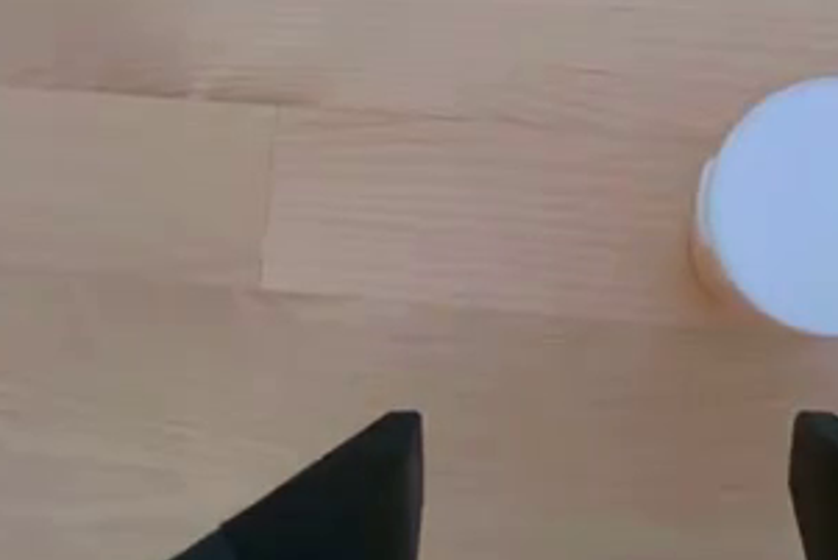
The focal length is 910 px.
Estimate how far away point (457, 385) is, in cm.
22.3
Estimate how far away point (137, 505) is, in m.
0.227
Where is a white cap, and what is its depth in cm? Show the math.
Position in the image: (836, 182)
Opposite edges: (833, 79), (833, 335)
Size in the image = 335 - 79 = 256 px
True size ≈ 4.4 cm
Distance = focal length · true size / size in the image = 910 · 4.4 / 256 = 15.6 cm
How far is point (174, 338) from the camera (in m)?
0.228
